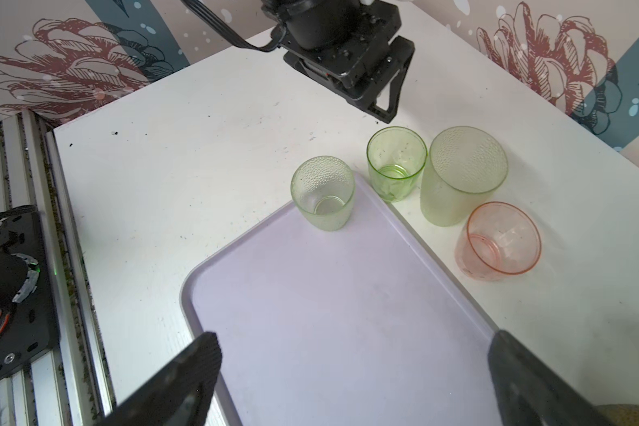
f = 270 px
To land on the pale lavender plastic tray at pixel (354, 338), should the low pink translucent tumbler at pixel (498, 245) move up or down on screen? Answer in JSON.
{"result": "down"}
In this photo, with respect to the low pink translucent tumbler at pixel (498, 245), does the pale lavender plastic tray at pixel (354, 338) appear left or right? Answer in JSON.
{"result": "left"}
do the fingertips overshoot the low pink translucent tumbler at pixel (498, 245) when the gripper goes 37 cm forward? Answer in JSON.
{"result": true}
